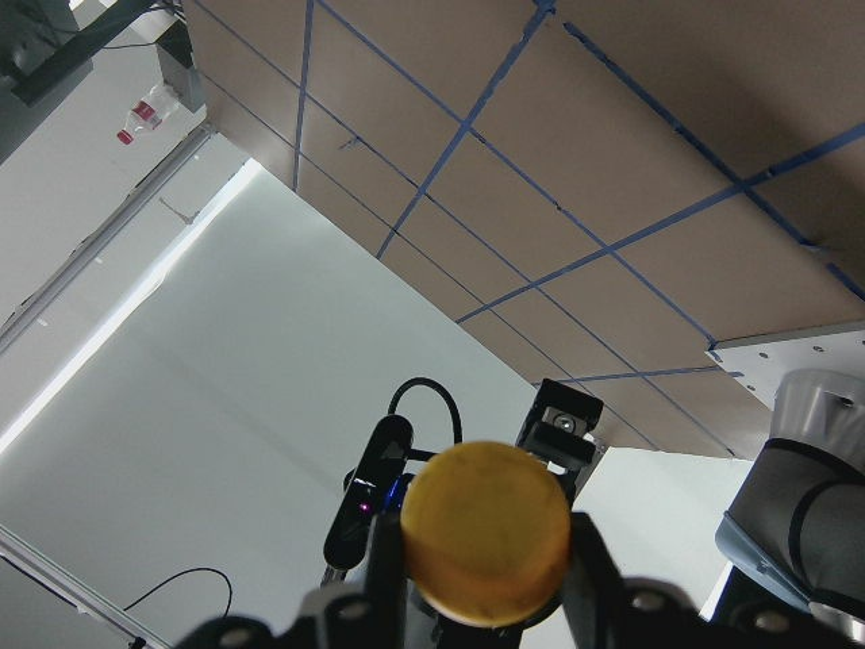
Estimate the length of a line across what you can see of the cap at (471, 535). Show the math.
True size ≈ 3.7 cm
Edge pixels: (404, 539), (571, 530)
Size in the image = sqrt((571 - 404)^2 + (539 - 530)^2) = 167 px
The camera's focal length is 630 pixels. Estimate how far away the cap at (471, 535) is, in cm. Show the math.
Depth = focal length * true size / size in the image = 630 * 3.7 / 167 = 14.0 cm
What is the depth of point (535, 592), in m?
0.13
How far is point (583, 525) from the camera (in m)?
0.15
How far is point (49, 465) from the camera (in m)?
2.32
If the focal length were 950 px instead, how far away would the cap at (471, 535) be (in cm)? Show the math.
Depth = focal length * true size / size in the image = 950 * 3.7 / 167 = 21.0 cm
